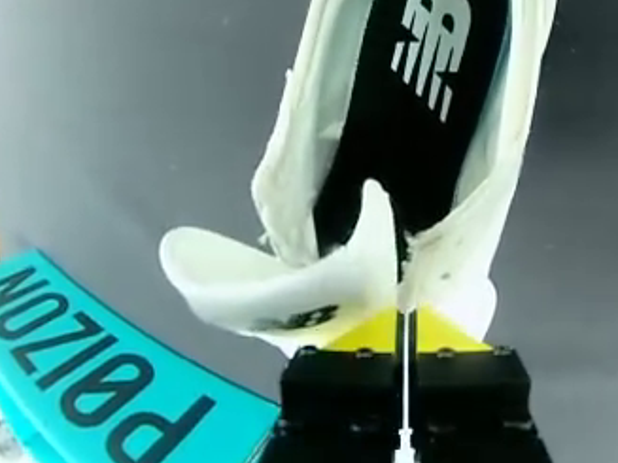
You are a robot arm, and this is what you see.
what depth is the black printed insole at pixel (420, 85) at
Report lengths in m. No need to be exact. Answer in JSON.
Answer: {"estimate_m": 0.15}
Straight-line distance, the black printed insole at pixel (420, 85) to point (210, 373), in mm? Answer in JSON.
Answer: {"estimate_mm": 294}
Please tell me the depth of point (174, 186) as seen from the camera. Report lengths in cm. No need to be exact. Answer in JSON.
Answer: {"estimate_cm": 29}
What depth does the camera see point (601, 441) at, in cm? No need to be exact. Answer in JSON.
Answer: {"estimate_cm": 20}
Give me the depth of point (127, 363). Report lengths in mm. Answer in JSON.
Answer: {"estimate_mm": 322}
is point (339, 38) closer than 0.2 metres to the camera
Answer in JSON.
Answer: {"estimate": true}
